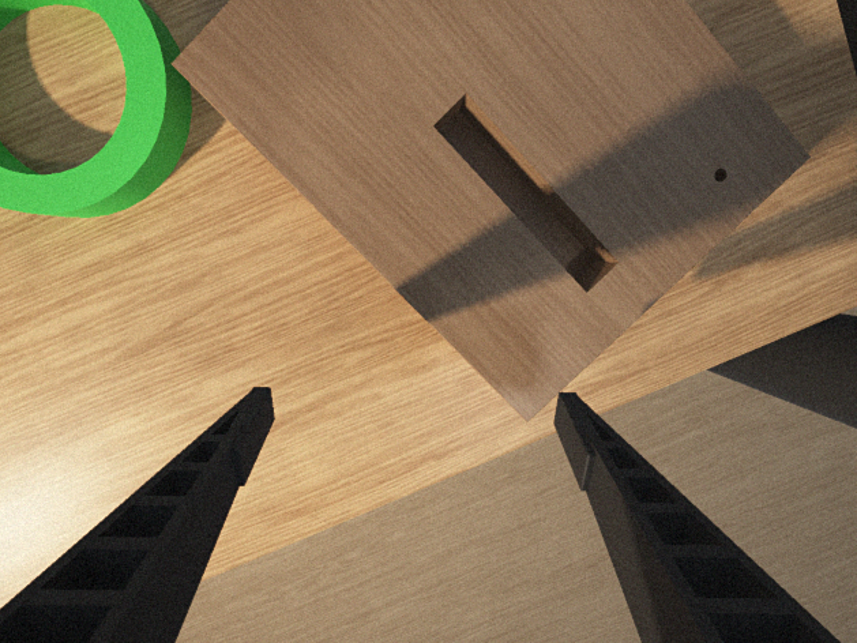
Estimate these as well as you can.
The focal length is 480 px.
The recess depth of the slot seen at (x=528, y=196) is 23 mm.
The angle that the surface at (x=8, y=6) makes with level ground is 90°.
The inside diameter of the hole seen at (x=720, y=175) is 5 mm.
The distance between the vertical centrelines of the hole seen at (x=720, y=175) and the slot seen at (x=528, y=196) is 81 mm.
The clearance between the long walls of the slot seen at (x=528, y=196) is 18 mm.
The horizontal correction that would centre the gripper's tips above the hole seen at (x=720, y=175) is 155 mm.
